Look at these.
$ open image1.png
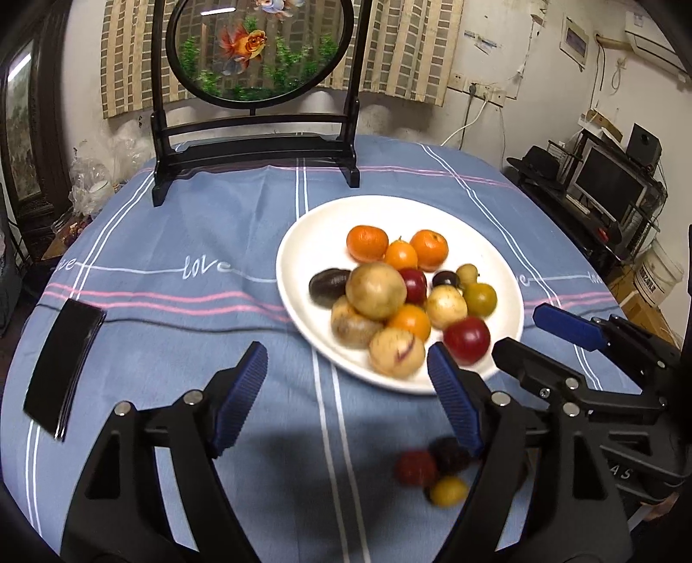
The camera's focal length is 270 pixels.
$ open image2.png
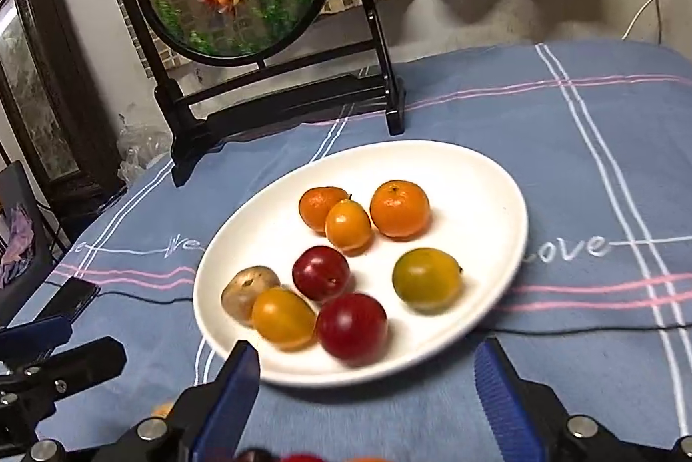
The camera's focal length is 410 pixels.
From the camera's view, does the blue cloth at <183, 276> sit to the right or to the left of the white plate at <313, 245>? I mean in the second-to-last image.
left

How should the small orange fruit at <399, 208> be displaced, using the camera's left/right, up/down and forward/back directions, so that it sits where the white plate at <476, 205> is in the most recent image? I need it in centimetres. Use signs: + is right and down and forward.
6.1, -0.3, 1.0

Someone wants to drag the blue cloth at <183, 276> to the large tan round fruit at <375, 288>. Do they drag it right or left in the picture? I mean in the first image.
right

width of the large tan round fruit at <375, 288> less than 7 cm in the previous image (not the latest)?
Yes

